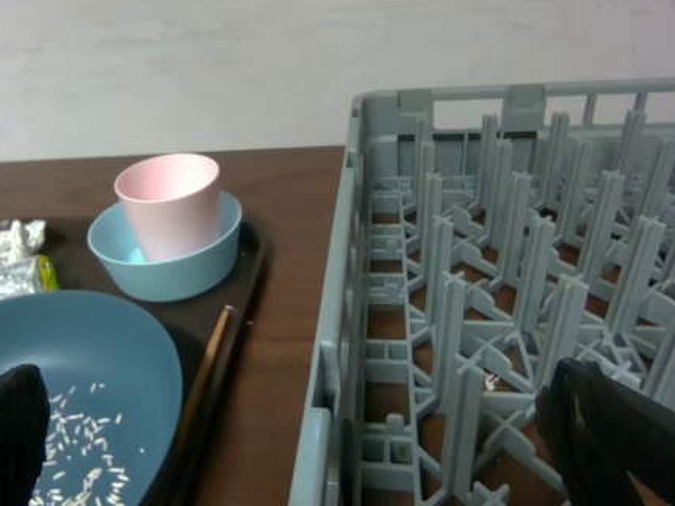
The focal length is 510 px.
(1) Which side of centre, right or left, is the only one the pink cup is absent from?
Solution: right
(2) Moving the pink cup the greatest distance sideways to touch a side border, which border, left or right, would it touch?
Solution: right
